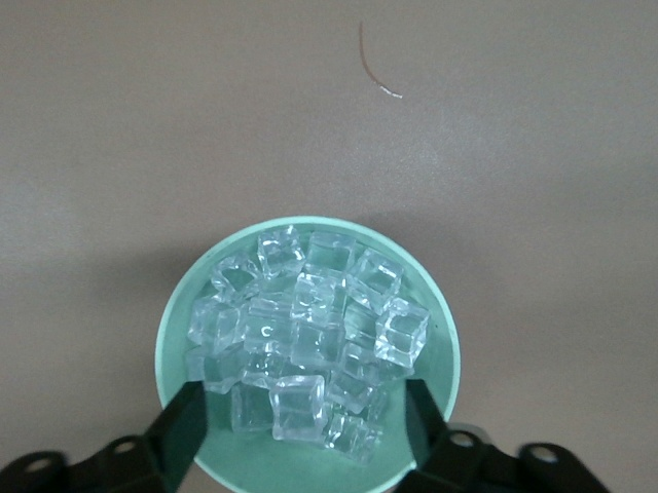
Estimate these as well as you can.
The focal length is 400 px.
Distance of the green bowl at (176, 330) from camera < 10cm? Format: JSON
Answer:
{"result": false}
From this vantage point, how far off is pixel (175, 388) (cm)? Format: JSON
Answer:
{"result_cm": 18.1}
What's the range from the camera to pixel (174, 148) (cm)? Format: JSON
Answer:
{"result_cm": 21.7}
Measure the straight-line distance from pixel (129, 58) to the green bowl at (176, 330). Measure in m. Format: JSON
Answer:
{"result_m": 0.149}
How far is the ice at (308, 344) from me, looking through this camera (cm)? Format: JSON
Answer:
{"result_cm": 19.1}
